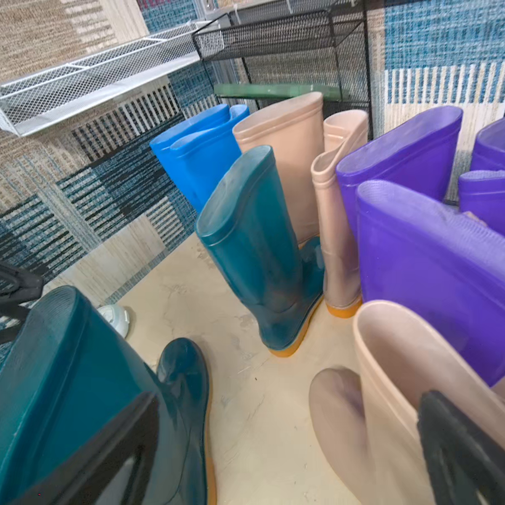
Input: Would a block dropped immediately to the image-right of the short beige-pink rain boot near (382, 432) crowd the space between the short beige-pink rain boot near (382, 432) and the teal boot near (272, 274)?
Output: No
Input: When swapping the teal boot near (272, 274) and the beige boot near (351, 125), which object travels toward the right of the frame: the beige boot near (351, 125) or the teal boot near (272, 274)?
Output: The teal boot
Input: Suppose a robot must pull the beige boot near (351, 125), not push it, so it ends up further off-centre in the image. Which side of the beige boot near (351, 125) should the gripper hold, right or left?
Output: Right
Input: If two balls were rolled at equal speed straight from the camera, one to the short beige-pink rain boot near (382, 432) and one to the teal boot near (272, 274), which object would be hit first, the teal boot near (272, 274) or the short beige-pink rain boot near (382, 432)?
Output: The short beige-pink rain boot
